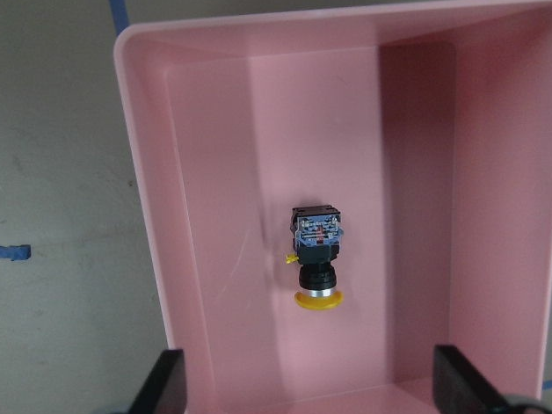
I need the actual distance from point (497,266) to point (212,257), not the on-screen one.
about 214 mm
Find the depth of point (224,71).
about 289 mm
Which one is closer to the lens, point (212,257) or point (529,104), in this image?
point (529,104)
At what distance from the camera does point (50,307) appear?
about 320 mm
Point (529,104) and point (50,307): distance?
about 370 mm
